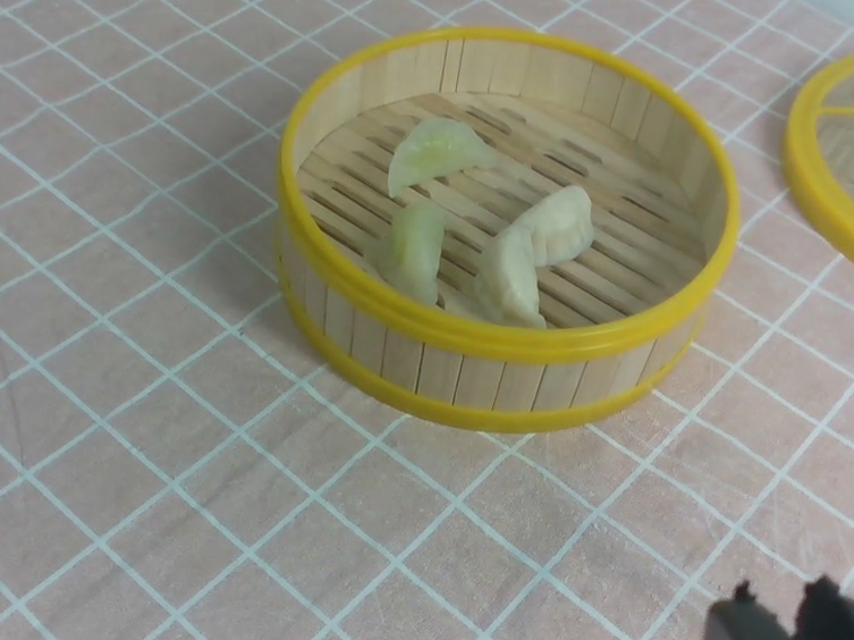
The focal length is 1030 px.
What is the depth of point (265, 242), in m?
0.535
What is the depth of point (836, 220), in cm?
55.8
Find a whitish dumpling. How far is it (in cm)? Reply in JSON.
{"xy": [441, 149], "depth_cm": 52.3}
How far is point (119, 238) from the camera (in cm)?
53.0
